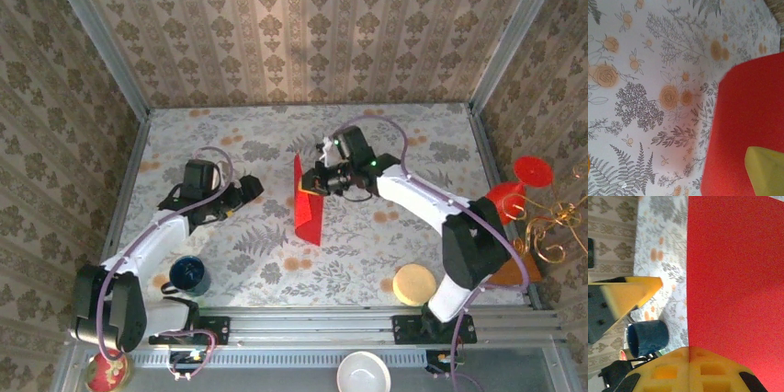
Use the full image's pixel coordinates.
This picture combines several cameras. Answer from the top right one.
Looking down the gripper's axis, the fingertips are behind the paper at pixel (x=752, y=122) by 7 cm.
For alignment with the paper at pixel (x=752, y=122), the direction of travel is right.
